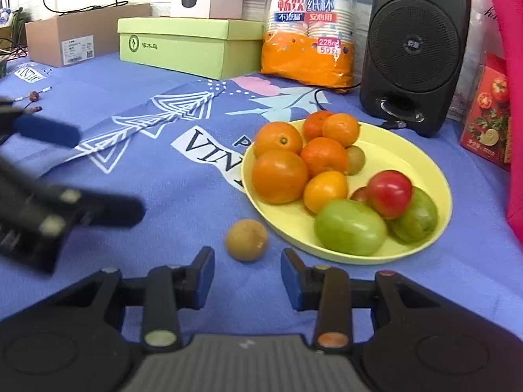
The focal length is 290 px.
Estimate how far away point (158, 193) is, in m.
0.22
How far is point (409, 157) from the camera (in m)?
0.27
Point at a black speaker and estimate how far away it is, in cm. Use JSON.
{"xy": [421, 2], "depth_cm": 25.0}
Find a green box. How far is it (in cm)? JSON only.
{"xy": [215, 49], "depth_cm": 40.2}
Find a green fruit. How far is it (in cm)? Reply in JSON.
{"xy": [347, 225], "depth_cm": 17.1}
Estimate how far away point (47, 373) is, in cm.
3.6
